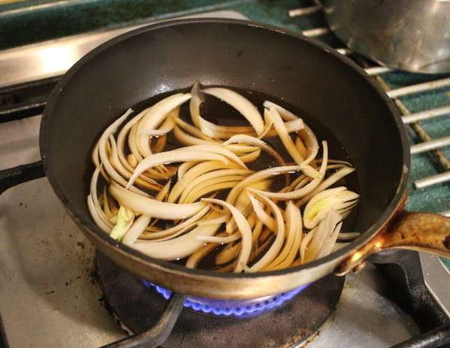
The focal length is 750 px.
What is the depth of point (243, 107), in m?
0.563
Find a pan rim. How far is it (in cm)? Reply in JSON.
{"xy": [211, 273], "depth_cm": 38.5}
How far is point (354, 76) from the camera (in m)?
0.512
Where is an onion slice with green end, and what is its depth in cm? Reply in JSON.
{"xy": [152, 204], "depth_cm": 49.0}
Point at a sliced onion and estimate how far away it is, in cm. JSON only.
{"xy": [173, 158], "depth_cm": 52.6}
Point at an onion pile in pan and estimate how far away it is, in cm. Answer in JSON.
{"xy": [213, 171], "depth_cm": 52.2}
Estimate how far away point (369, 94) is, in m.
0.502
